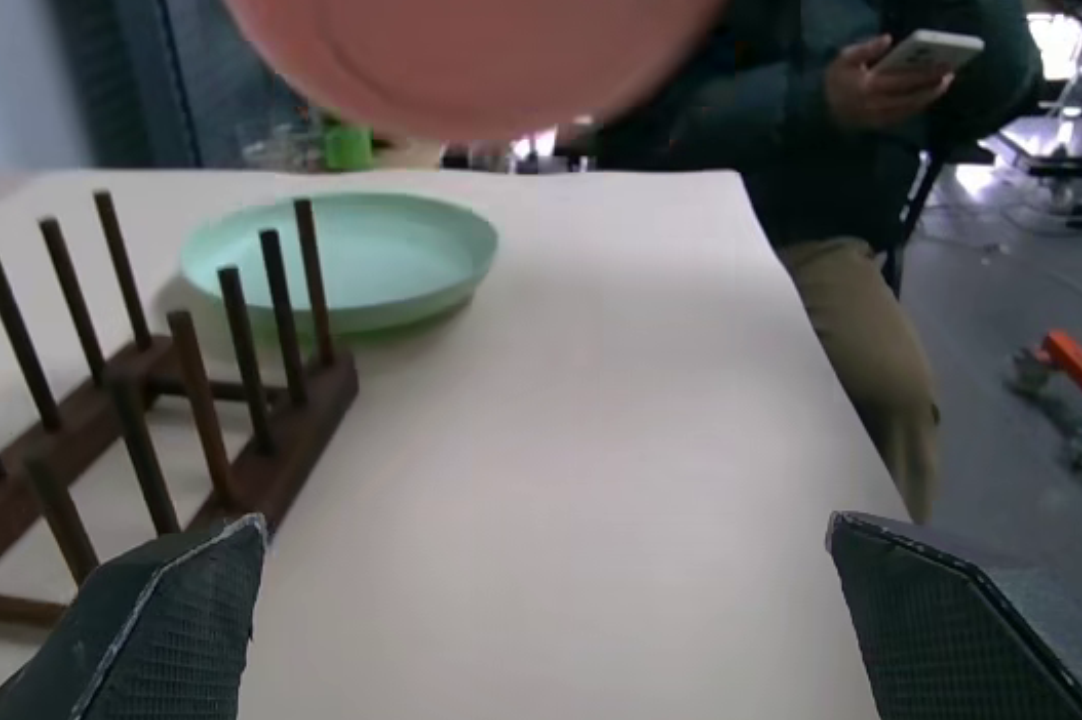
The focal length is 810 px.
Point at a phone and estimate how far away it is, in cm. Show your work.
Pixel: (929, 52)
Edge pixels: (889, 51), (983, 48)
Span in the image = √((983 - 889)² + (51 - 48)²) = 94 px
True span ≈ 8.7 cm
Depth = focal length × true span / span in the image = 810 × 8.7 / 94 = 75.0 cm
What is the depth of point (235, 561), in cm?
9.4
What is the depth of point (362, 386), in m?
0.406
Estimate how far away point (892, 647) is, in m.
0.087
